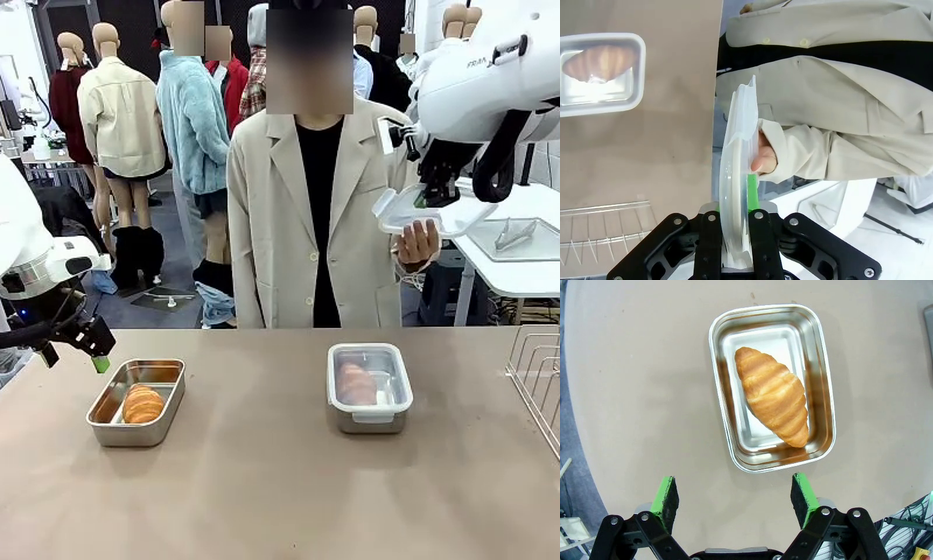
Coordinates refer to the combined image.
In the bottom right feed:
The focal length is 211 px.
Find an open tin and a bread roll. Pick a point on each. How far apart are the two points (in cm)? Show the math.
Open tin: at (824, 361), depth ≈ 24.5 cm
Bread roll: at (771, 396), depth ≈ 25.0 cm
Gap in the image plane ≈ 8.1 cm
Depth gap = 25.0 − 24.5 = 0.5 cm
Straight-line distance = √(gap in the image plane² + depth gap²) = √(8.1² + 0.5²) = 8.1 cm
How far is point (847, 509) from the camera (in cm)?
32.7
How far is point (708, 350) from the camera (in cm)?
27.0
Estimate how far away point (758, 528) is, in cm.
32.7
